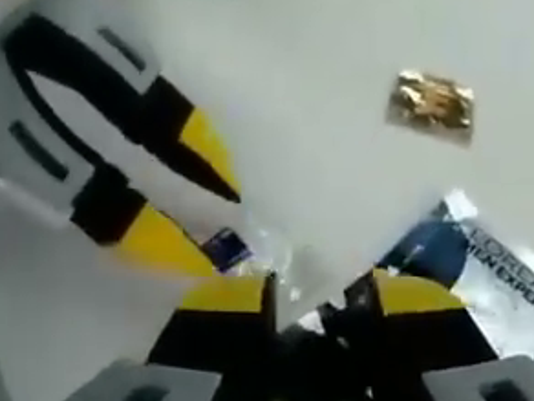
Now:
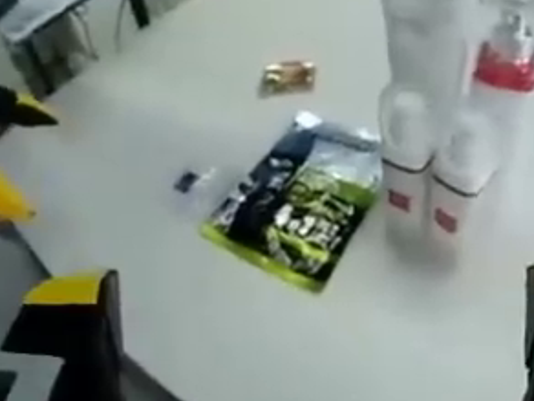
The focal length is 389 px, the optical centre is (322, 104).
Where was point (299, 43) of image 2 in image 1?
[441, 47]
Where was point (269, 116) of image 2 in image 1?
[402, 166]
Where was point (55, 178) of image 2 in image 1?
hidden
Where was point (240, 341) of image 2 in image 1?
out of view
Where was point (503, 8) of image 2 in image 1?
out of view
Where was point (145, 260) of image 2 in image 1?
hidden
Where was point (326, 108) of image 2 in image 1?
[488, 189]
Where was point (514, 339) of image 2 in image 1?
out of view
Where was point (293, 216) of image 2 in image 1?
out of view
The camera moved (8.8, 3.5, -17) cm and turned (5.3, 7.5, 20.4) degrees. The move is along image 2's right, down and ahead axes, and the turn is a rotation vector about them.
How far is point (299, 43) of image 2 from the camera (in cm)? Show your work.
Same point in image 1: (441, 47)
Lens distortion: too large to triangulate
Estimated depth ≈ 53.9 cm
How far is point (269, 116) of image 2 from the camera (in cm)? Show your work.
Same point in image 1: (402, 166)
Lens distortion: small
Without the rotation = (402, 166) rotated by (-5.3, -7.5, -20.4) degrees = (375, 178)
Disparity in x = 375 - 269 = 106 px
Pixels from centre = 375 - 322 = 53 px
Depth = (focal length · move right - pixels from centre · move ahead) / disparity = (389 · 8.8 - 53 · (-17)) / 106 = (3423.2 - (-901)) / 106 = 4324.2 / 106 = 40.8 cm
